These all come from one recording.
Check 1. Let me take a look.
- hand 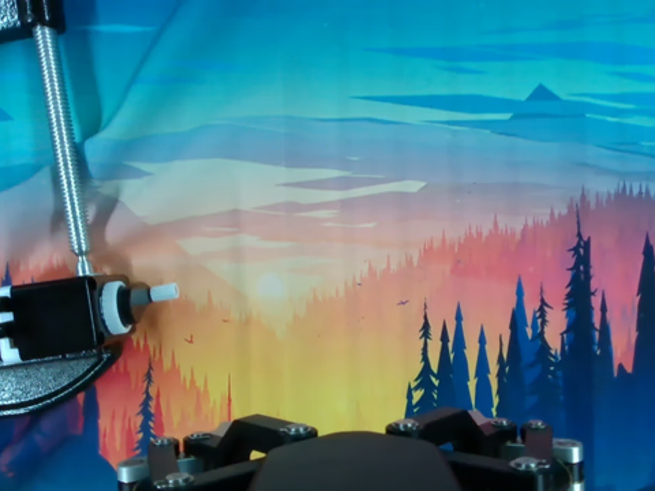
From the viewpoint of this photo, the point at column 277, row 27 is forty-three centimetres away.
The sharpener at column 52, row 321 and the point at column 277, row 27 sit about twenty-four centimetres from each other.
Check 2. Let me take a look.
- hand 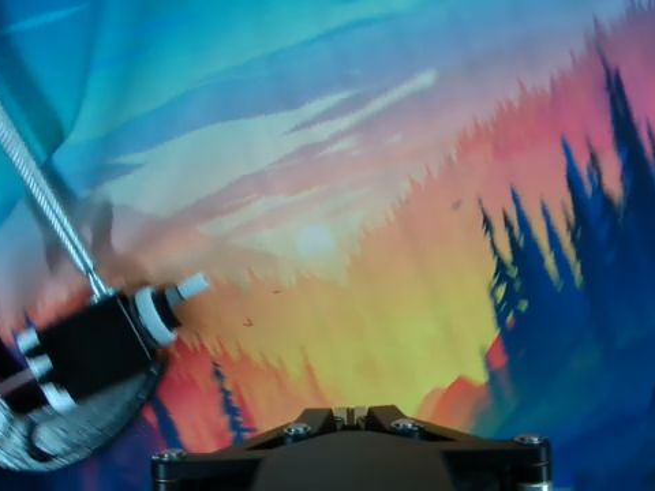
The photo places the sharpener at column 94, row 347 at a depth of thirty-five centimetres.
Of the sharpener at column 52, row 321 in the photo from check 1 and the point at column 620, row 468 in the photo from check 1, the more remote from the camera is the point at column 620, row 468 in the photo from check 1.
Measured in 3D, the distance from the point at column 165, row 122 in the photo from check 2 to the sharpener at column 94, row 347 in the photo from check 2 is fourteen centimetres.
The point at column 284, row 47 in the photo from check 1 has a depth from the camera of forty-three centimetres.
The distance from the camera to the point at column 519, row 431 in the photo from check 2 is forty-three centimetres.
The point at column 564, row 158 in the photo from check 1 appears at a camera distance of forty-two centimetres.
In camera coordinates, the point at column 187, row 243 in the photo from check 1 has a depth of forty-three centimetres.
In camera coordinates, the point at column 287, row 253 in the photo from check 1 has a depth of forty-three centimetres.
